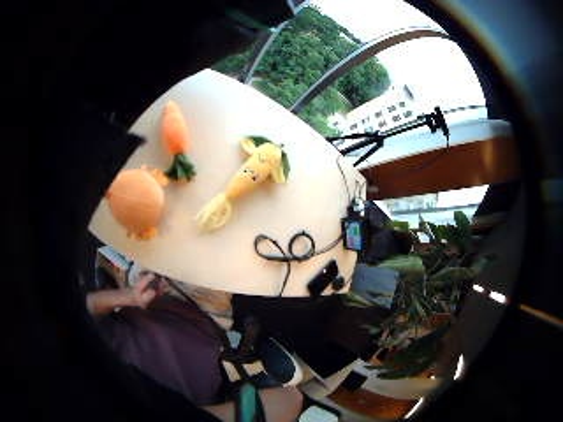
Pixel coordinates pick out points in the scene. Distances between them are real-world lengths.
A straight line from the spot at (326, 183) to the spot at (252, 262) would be 0.358m long.
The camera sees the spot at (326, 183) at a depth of 0.470m.
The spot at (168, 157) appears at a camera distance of 0.230m.
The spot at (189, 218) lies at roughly 0.250m from the camera.
